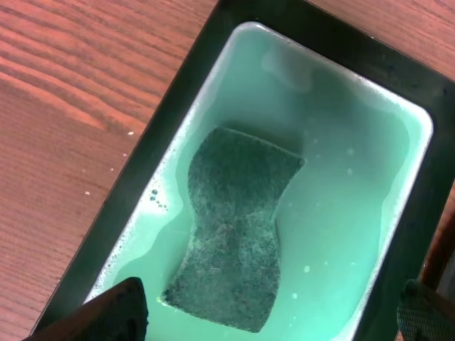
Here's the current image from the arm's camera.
How far must I push the gripper forward so the fingertips line up with the rectangular teal tray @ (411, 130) (cm)? Round it. Format: JSON -> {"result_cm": 17}
How far must I push the gripper forward so the fingertips line up with the dark green sponge (cm)? Round it. Format: JSON -> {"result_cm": 9}
State the lateral offset of the rectangular teal tray with respect to the gripper tips. Use cm. Round it. Format: JSON Use signs: + is right. -> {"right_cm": 11}
How far should the hand move laterally to line up with the dark green sponge (cm)? Round it. Format: JSON Count right as positive. -> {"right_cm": -2}
